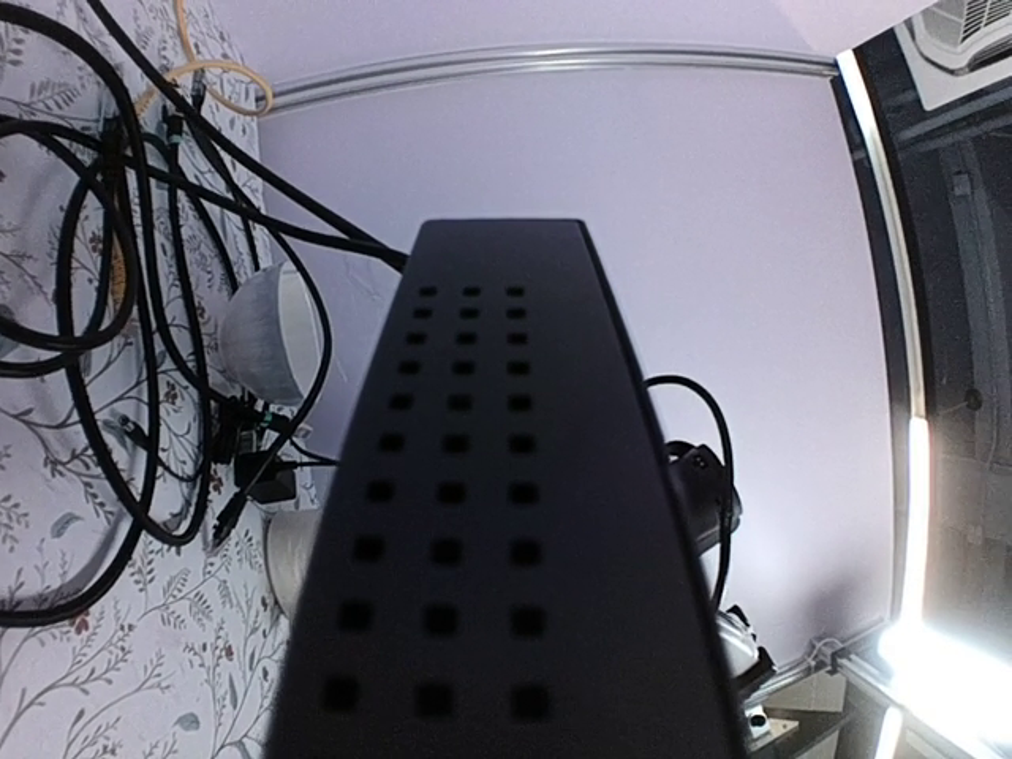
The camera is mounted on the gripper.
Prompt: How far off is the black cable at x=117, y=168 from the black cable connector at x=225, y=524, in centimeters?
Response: Roughly 21 centimeters.

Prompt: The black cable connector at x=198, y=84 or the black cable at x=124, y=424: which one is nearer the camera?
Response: The black cable.

